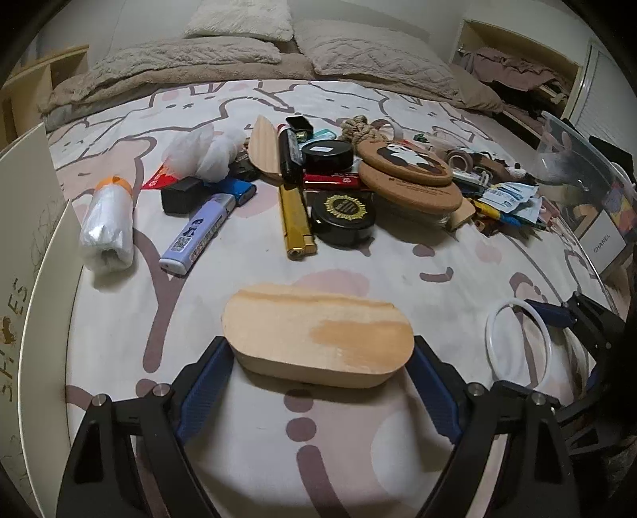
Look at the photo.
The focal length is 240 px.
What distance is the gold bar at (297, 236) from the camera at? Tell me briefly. I'd say 16.1 cm.
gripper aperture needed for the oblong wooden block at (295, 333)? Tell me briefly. 4.1 cm or so.
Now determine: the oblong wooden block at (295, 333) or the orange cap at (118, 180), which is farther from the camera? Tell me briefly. Probably the orange cap.
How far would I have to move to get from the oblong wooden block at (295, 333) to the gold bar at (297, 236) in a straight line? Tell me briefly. It's about 8.1 cm.
